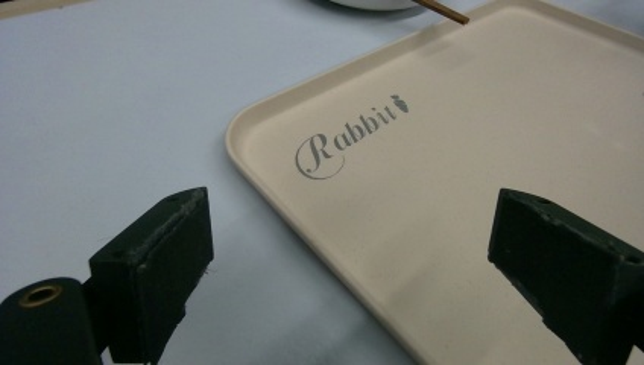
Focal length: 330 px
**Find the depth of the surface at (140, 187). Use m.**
Roughly 0.187 meters.

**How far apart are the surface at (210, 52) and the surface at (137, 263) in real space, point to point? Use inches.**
Roughly 10.2 inches.

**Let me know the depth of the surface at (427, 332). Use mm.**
Roughly 143 millimeters.

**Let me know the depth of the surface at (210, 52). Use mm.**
Roughly 280 millimeters.

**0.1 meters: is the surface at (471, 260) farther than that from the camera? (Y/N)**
Y.

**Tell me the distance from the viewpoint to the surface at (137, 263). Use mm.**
Roughly 61 millimeters.

